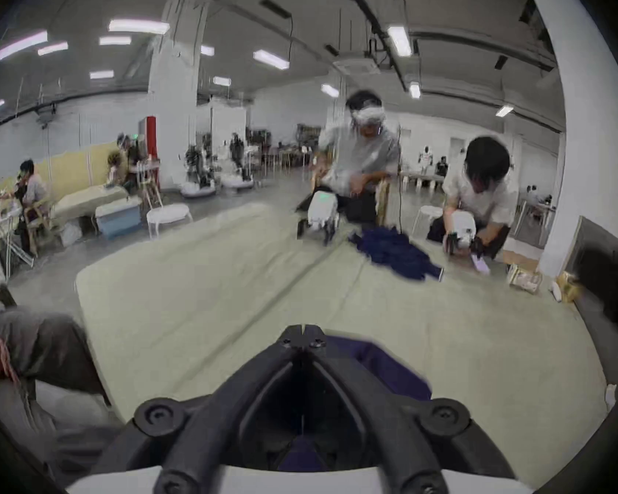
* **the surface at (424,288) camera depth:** 57.6cm
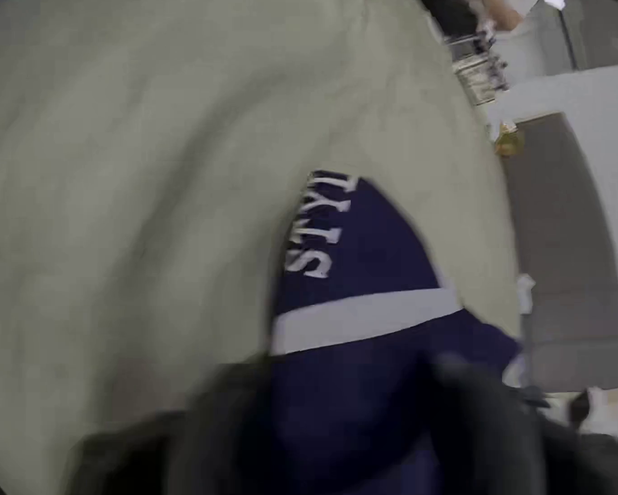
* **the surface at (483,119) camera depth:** 73.4cm
